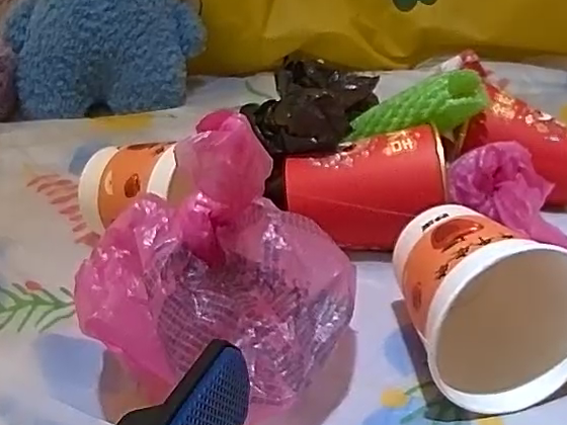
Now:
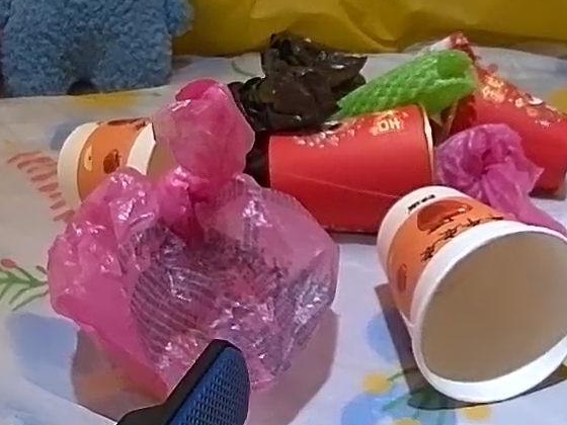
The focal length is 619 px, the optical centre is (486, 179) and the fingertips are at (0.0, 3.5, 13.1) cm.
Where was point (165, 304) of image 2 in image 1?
[190, 325]
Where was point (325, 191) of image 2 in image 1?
[341, 211]
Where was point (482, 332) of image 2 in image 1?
[494, 346]
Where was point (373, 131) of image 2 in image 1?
[386, 151]
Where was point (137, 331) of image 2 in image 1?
[163, 352]
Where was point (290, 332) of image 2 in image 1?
[310, 350]
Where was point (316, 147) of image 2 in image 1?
[331, 168]
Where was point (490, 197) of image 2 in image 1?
[501, 214]
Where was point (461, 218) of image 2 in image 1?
[473, 236]
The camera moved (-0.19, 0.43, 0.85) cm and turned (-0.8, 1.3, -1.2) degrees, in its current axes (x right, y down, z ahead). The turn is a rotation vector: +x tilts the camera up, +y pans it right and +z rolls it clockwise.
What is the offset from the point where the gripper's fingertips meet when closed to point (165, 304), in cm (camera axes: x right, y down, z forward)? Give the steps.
In image 1: (190, 325)
Lens distortion: too large to triangulate
Estimated depth ≈ 17.1 cm
Right of the camera ≈ -10.0 cm
Down from the camera ≈ 3.9 cm
From the fingertips = (right, down, depth) - fingertips = (-10.0, 3.9, 17.1) - (0.0, 3.5, 13.1) = (-10.0, 0.4, 4.0) cm
If I closed now, would that point be between the fingertips? no
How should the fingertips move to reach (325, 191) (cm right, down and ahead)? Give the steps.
In image 1: (341, 211)
Lens distortion: small
Corrected for the turn = (341, 211) rotated by (0.8, -1.3, 1.2) degrees = (326, 199)
Disparity in y = 199 - 191 = 8 px, too small to triangulate
Estimated depth ≈ 29.8 cm
Right of the camera ≈ -7.9 cm
Down from the camera ≈ 0.6 cm
From the fingertips = (right, down, depth) - fingertips = (-7.9, 0.6, 29.8) - (0.0, 3.5, 13.1) = (-7.9, -2.9, 16.7) cm
If I closed now, would that point be between the fingertips? no
